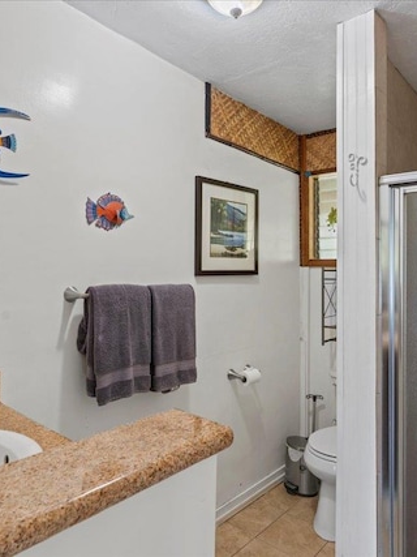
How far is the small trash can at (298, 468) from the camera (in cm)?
253.7
